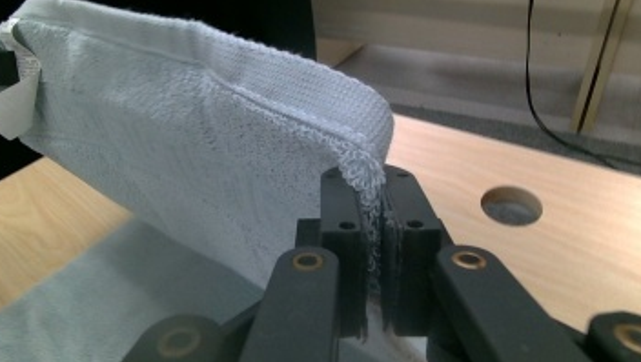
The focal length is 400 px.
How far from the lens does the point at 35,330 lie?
330mm

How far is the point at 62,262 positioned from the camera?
0.386 meters

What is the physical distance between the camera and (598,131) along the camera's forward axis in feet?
4.560

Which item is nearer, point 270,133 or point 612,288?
point 270,133

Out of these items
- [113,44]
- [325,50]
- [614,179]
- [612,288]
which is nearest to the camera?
[113,44]

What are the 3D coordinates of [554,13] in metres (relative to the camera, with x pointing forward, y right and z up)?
(1.206, 0.733, 0.525)

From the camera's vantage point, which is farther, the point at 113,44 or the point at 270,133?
the point at 113,44

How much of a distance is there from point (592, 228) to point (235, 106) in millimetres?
305

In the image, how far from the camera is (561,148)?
1.364m

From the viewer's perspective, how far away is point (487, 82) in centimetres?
174.8

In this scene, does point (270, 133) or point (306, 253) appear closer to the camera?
point (306, 253)

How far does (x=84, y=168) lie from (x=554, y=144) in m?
1.495

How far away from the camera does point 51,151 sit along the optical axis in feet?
0.953

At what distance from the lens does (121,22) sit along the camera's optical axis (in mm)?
187

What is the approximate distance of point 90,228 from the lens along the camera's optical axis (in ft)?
1.368

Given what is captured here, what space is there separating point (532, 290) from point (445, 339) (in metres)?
0.251

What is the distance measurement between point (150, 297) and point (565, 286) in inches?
12.69

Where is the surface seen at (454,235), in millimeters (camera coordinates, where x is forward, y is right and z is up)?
(329, 112, -46)

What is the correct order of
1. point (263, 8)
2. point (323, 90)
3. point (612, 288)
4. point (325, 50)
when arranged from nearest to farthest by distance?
point (323, 90)
point (612, 288)
point (263, 8)
point (325, 50)

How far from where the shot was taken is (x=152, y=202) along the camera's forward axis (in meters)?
0.248

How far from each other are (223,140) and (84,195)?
38.2 centimetres

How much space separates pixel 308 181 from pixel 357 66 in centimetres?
206.3

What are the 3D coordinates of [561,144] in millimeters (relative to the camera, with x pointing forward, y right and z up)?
(1379, 858, 130)
